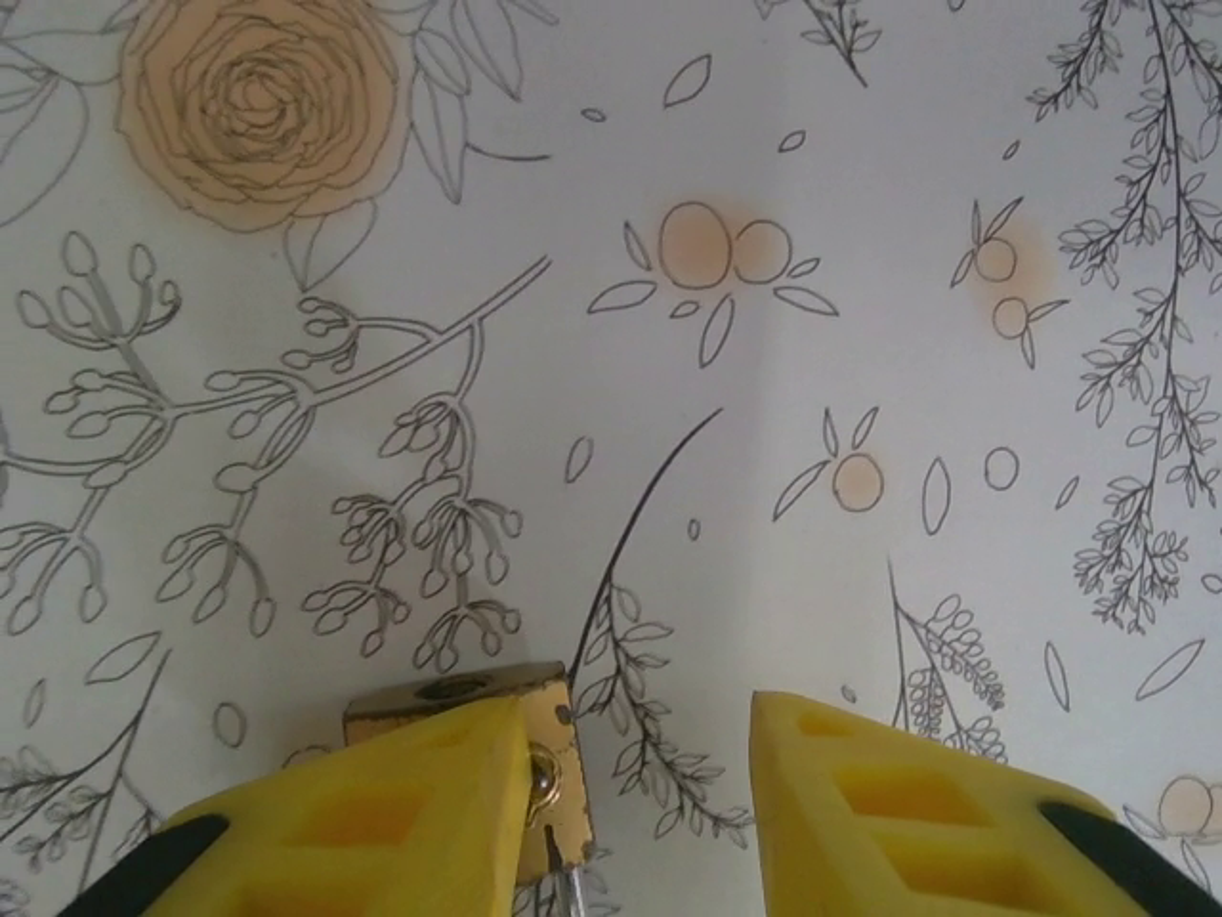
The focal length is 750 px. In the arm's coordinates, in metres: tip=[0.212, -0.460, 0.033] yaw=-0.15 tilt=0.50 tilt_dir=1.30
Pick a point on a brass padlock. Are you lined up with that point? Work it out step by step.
Brass padlock: at (562, 734)
Spot straight below the gripper: (624, 699)
Gap right in the picture ~ -0.009 m
Gap up in the picture ~ -0.001 m
Picture right, in the arm's axes = (cos(yaw), sin(yaw)) = (cos(-0.15), sin(-0.15)) = (0.989, -0.149)
Picture up, in the arm's axes = (-sin(yaw), cos(yaw)) = (0.149, 0.989)
Move = gap right * picture right + gap up * picture up = -0.009 * (0.989, -0.149) + (-0.001) * (0.149, 0.989) = (-0.009, 0.000) m
Target = tip + move = (0.212, -0.460) + (-0.009, 0.000) = (0.203, -0.460) m
Length of the move = sqrt((-0.009)**2 + 0.000**2) = 0.009 m
Lined up (within 0.02 m)? 0.009 < 0.02, so yes
